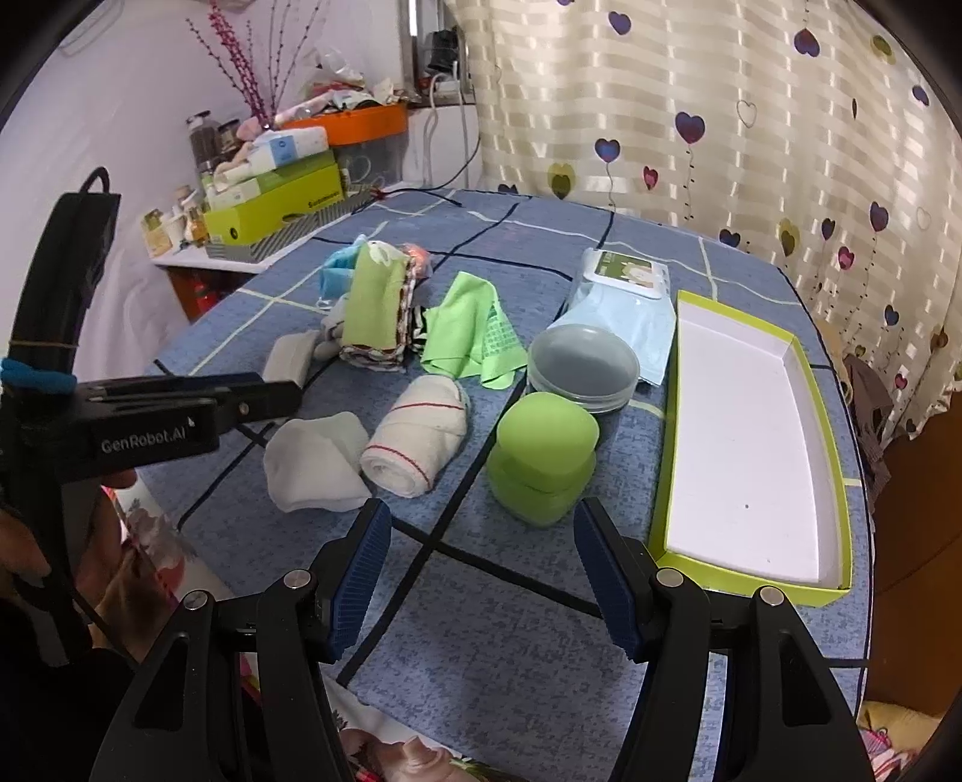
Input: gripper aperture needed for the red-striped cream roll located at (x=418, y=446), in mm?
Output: 47 millimetres
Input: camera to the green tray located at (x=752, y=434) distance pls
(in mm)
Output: 242 millimetres
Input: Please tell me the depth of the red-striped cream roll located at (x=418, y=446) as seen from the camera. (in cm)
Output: 20.1 centimetres
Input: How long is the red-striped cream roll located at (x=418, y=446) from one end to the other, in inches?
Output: 3.2 inches
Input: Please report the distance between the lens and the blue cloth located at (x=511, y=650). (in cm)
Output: 15.8 centimetres
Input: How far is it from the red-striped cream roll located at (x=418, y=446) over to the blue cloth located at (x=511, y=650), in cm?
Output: 12.1 centimetres
